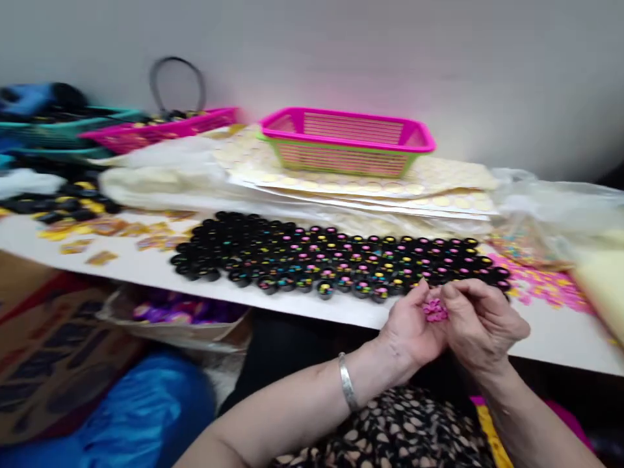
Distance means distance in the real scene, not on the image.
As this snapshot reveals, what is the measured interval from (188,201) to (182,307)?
13.21 inches

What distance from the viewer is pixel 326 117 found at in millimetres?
532

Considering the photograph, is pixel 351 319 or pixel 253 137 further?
pixel 253 137

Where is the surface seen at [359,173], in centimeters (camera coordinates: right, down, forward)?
(10.8, -17.9, 45.0)

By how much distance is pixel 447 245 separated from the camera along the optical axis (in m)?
0.388

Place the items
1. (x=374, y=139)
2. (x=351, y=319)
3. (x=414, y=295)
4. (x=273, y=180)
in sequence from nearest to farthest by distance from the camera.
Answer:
(x=414, y=295)
(x=351, y=319)
(x=273, y=180)
(x=374, y=139)

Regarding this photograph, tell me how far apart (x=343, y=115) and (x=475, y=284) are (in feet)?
1.920

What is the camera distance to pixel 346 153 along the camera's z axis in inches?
15.58

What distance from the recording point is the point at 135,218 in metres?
0.571

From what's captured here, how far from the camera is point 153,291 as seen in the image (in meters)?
0.588

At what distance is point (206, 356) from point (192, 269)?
53.3cm

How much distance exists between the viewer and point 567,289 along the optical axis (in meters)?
0.312

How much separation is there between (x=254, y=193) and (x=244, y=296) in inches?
10.81

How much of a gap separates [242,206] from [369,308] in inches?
15.33

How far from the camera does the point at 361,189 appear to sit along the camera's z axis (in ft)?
1.366

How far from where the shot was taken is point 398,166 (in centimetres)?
40.0

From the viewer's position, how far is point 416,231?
411 millimetres

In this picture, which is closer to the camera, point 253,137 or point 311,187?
point 311,187

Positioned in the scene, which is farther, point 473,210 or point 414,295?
point 473,210

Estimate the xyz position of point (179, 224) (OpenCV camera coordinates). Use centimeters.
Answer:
(-31.7, -3.1, 56.0)

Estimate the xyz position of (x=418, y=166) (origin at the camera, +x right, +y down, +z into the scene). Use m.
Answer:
(0.260, -0.219, 0.468)

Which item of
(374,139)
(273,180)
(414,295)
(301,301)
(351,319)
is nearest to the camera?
(414,295)

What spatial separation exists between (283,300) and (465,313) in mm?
274
